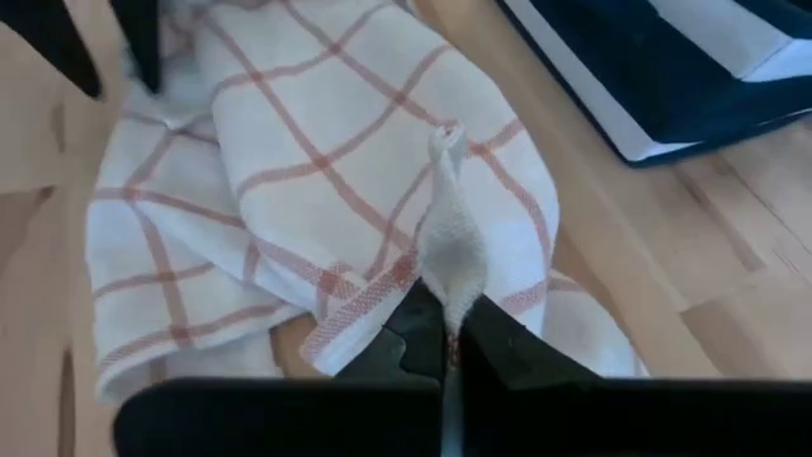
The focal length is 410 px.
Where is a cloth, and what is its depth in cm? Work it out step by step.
Position in the image: (260, 203)
Endpoints: (91, 206), (545, 167)
Size in the image = √((545 - 91)² + (206 - 167)²) = 456 px
True size ≈ 21.9 cm
Depth = focal length × true size / size in the image = 410 × 21.9 / 456 = 19.7 cm
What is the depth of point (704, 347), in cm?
23.3
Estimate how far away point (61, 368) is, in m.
0.18
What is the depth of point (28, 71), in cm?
25.8
